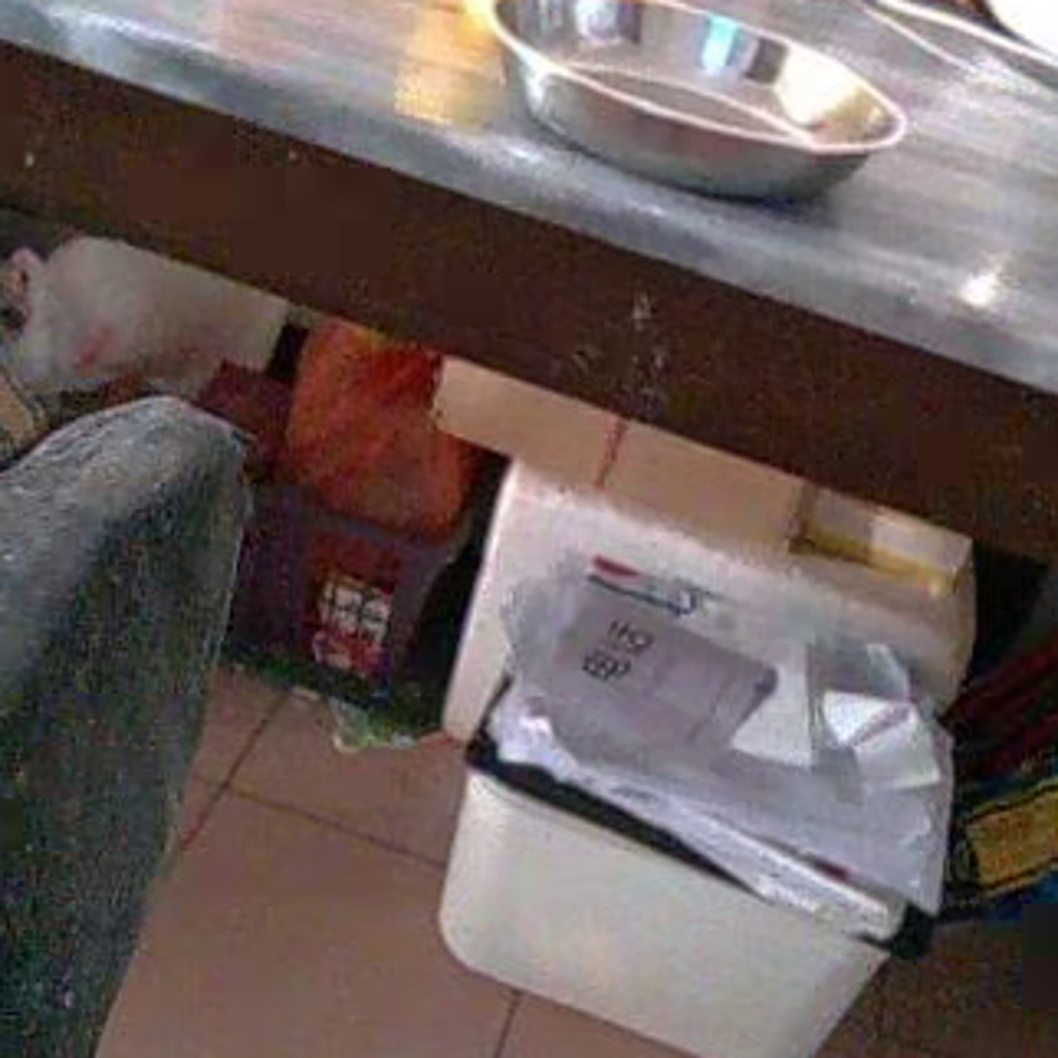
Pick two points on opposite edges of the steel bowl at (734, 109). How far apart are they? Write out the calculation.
Actual size ≈ 13.0 cm
Edges: (500, 43), (876, 150)
Apparent size = sqrt((876 - 500)^2 + (150 - 43)^2) = 391 px
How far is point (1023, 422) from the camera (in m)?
0.468
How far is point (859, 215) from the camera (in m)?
0.477
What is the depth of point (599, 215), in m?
0.441
